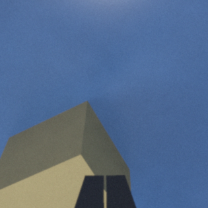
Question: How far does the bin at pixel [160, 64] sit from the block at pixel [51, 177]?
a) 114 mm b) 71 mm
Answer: b

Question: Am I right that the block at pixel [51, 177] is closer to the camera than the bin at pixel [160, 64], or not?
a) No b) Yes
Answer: b

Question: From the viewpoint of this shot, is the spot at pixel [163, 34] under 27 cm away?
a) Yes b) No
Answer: a

